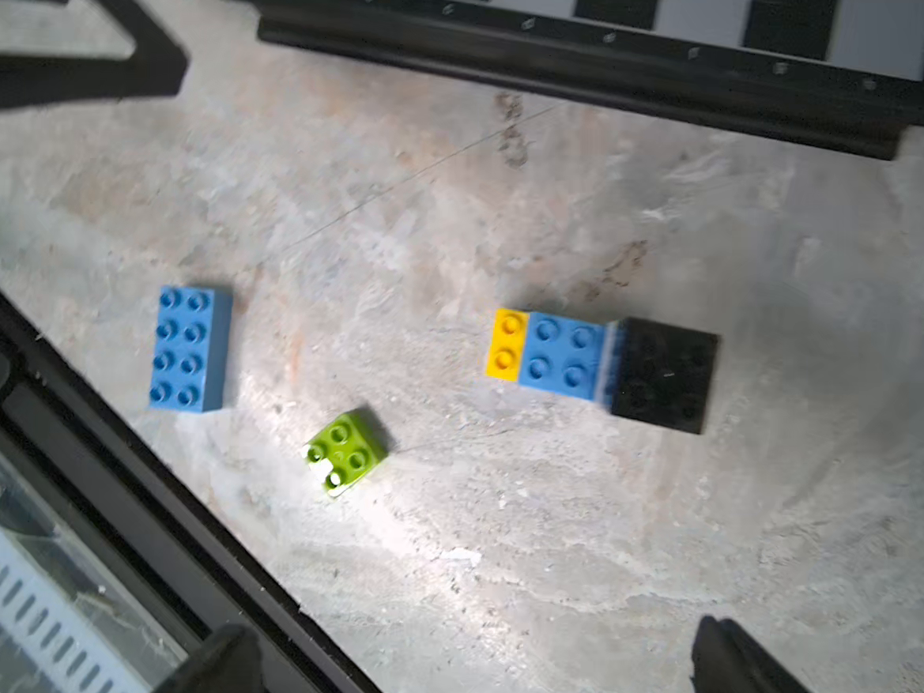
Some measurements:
From the camera's view, a person staring at the lime-green brick at (x=345, y=451) hears 'look at the blue two-by-four brick at (x=193, y=329)'. Which way do they turn, left or right? left
Suppose the lime-green brick at (x=345, y=451) is rotated so it points at the blue two-by-four brick at (x=193, y=329). Does it then point right or left in the camera's view? left
